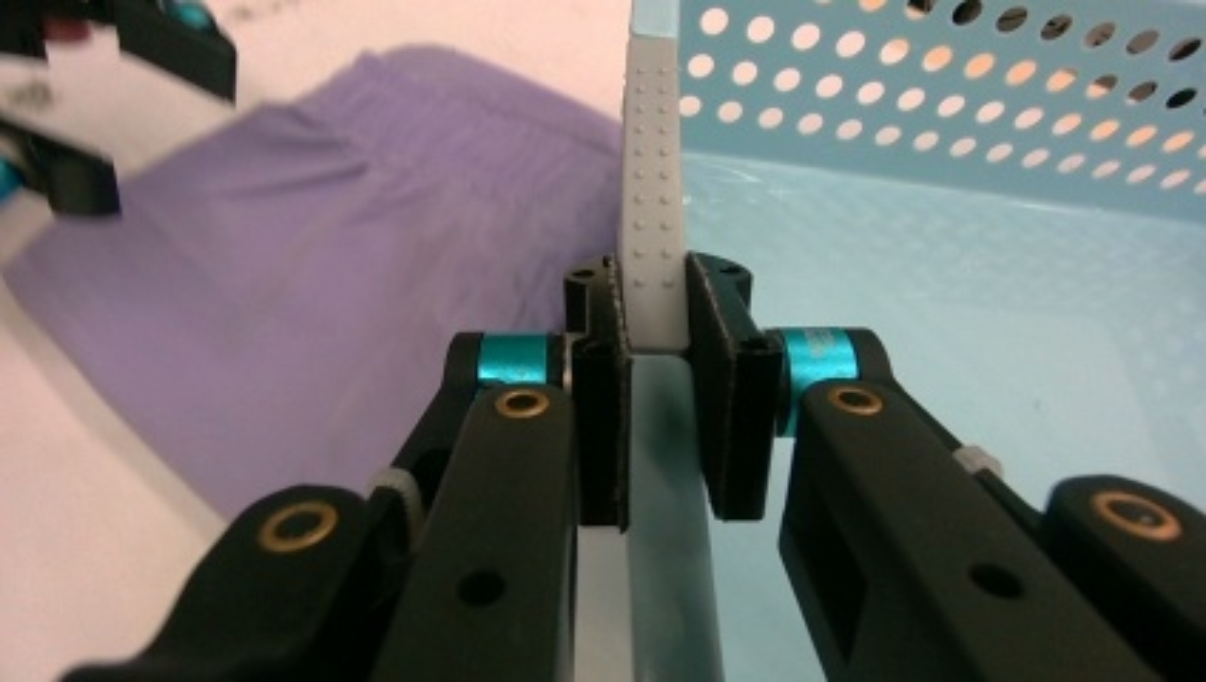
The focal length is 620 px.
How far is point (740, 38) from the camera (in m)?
0.219
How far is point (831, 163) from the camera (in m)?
0.253
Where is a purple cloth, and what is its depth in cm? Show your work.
Position in the image: (374, 223)
Opposite edges: (130, 421), (536, 86)
Span in the image = √((536 - 130)² + (421 - 86)²) = 526 px
Physical span ≈ 22.2 cm
Depth = focal length × physical span / span in the image = 620 × 22.2 / 526 = 26.2 cm
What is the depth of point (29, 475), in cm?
20.5
